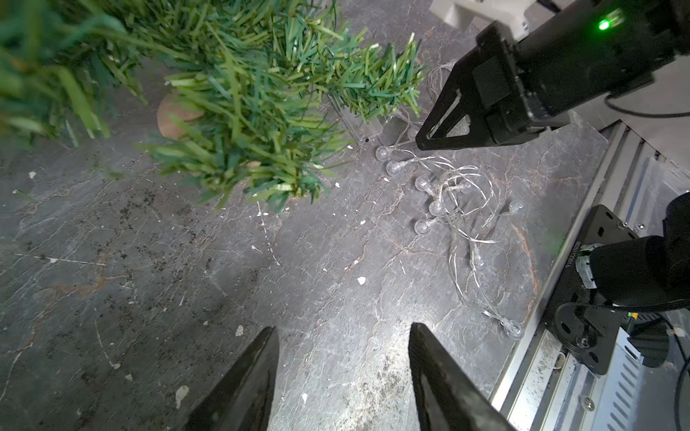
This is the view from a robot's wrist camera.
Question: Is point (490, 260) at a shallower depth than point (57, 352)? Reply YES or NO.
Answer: NO.

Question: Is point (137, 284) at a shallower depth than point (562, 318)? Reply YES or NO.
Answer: YES.

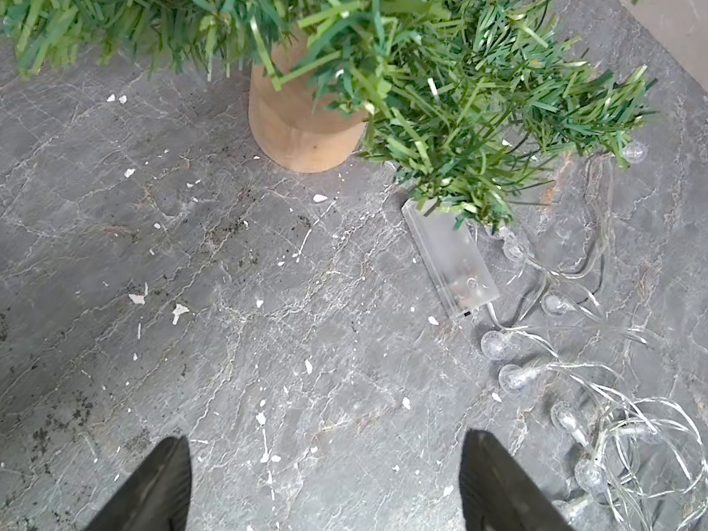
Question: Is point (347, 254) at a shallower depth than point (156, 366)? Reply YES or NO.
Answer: NO.

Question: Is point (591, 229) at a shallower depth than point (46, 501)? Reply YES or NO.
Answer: NO.

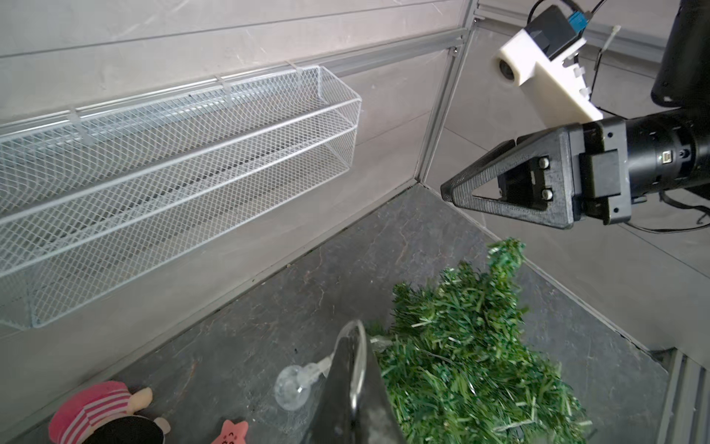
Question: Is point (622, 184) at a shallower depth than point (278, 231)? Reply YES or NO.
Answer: YES.

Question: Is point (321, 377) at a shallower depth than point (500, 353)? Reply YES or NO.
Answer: NO.

